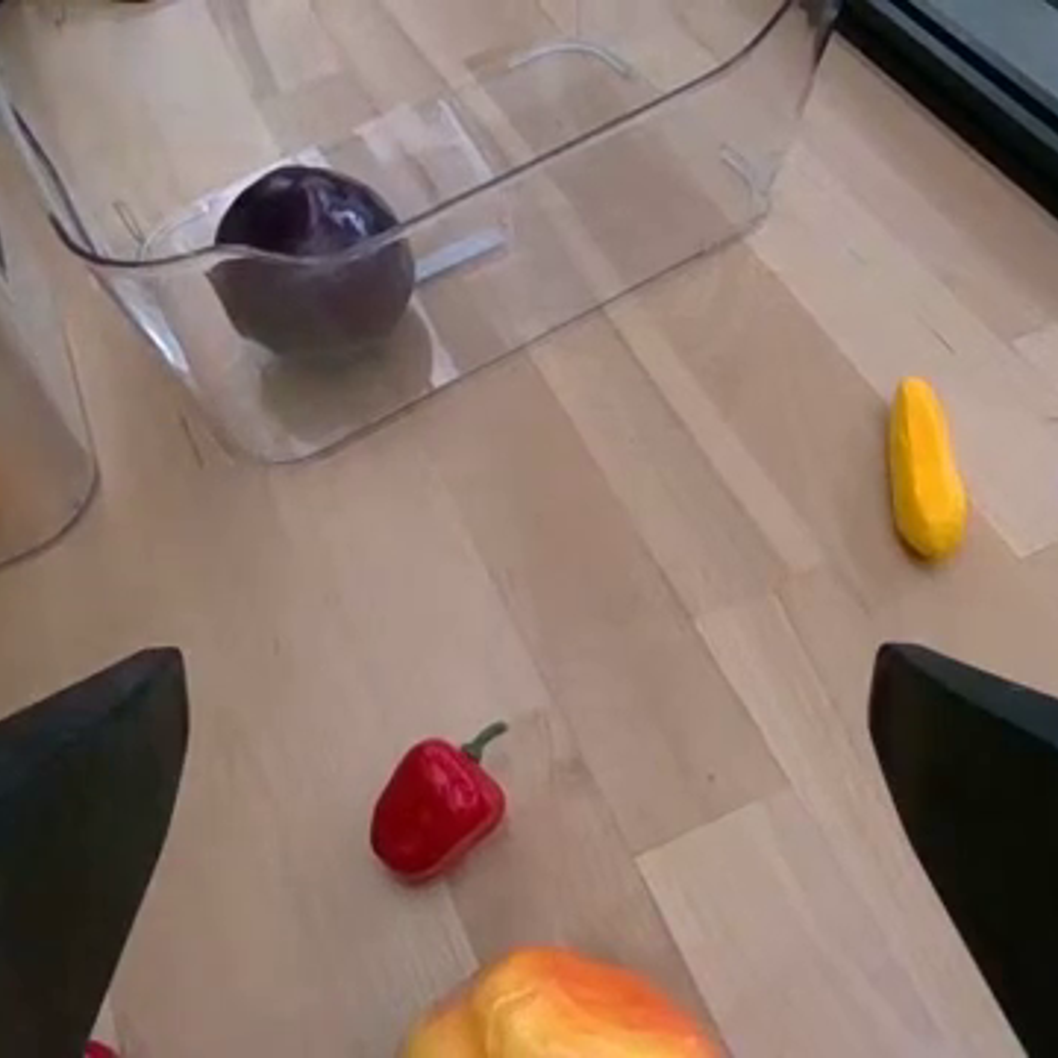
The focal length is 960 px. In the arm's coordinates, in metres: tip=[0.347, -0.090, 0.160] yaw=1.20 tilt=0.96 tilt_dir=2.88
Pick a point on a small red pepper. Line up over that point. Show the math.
Small red pepper: at (439, 806)
Where the gripper would land: (570, 957)
Gap right in the image ≈ -0.030 m
Gap up in the image ≈ 0.032 m
Image right, in the arm's axes = (cos(yaw), sin(yaw)) = (cos(1.20), sin(1.20)) = (0.362, 0.932)
Image up, in the arm's axes = (-sin(yaw), cos(yaw)) = (-0.932, 0.362)
Move = gap right × image right + gap up × image up = -0.030 × (0.362, 0.932) + 0.032 × (-0.932, 0.362) = (-0.041, -0.016) m
Target = tip + move = (0.347, -0.090) + (-0.041, -0.016) = (0.306, -0.106) m
Length of the move = √((-0.041)² + (-0.016)²) = 0.044 m
Lined up to begin with (within 0.02 m)? 0.044 ≥ 0.02, so no
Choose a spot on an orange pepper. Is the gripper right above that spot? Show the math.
Orange pepper: at (559, 1009)
Where the gripper would land: (570, 957)
Gap right in the image ≈ -0.001 m
Gap up in the image ≈ -0.019 m
Image right, in the arm's axes = (cos(yaw), sin(yaw)) = (cos(1.20), sin(1.20)) = (0.362, 0.932)
Image up, in the arm's axes = (-sin(yaw), cos(yaw)) = (-0.932, 0.362)
Move = gap right × image right + gap up × image up = -0.001 × (0.362, 0.932) + (-0.019) × (-0.932, 0.362) = (0.017, -0.008) m
Target = tip + move = (0.347, -0.090) + (0.017, -0.008) = (0.364, -0.098) m
Length of the move = √(0.017² + (-0.008)²) = 0.019 m
Lined up (within 0.02 m)? 0.019 < 0.02, so yes
